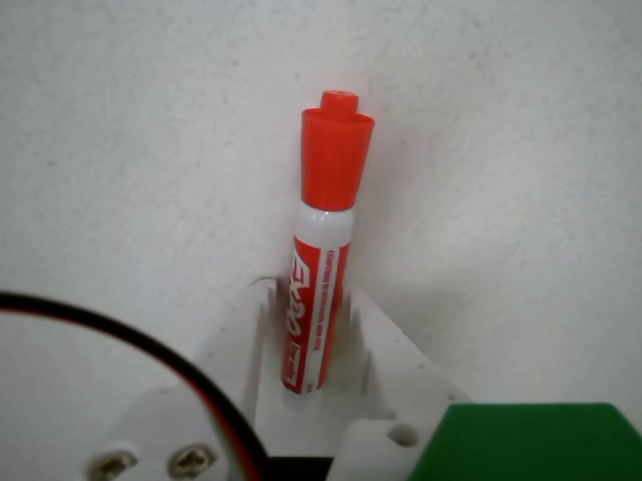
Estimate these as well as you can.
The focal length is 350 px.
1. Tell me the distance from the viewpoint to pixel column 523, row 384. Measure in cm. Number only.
15.3
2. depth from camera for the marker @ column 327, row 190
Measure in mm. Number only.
92
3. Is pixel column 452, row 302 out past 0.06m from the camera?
Yes.
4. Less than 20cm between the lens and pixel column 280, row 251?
Yes.
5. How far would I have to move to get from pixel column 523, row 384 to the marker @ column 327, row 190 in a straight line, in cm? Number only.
13.0
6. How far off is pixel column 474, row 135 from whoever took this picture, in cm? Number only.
9.7
